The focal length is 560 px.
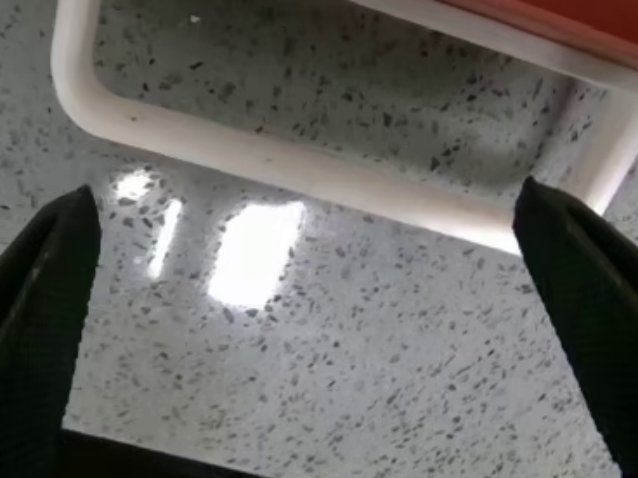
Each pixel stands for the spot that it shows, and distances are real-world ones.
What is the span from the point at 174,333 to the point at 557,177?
0.139m

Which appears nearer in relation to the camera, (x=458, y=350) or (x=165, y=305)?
(x=165, y=305)

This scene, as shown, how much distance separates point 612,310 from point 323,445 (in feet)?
0.497

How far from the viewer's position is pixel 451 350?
212 millimetres

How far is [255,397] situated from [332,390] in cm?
2.9

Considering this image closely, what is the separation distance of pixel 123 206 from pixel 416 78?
0.100 m

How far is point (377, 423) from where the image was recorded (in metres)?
0.220

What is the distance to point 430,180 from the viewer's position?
0.607 feet

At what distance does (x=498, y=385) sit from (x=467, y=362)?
17mm

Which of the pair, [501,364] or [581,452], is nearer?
[501,364]

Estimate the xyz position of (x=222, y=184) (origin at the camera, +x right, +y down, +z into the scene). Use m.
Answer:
(-0.031, -0.017, 0.176)

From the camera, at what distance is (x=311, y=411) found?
21.4cm

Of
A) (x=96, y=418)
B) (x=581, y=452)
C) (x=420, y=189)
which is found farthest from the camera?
(x=581, y=452)

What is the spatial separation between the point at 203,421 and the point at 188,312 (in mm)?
47

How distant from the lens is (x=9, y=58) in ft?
0.500

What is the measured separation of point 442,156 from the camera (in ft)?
0.599

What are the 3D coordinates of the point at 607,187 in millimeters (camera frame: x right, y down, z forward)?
(76, -14, 155)

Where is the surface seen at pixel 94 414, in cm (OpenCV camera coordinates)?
(-8.4, 6.6, 20.2)

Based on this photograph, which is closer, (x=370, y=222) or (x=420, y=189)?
(x=420, y=189)

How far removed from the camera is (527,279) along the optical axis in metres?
0.204

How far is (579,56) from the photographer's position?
5.34 inches

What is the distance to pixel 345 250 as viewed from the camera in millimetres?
190

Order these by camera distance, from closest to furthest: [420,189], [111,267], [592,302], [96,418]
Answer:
[592,302] → [420,189] → [111,267] → [96,418]
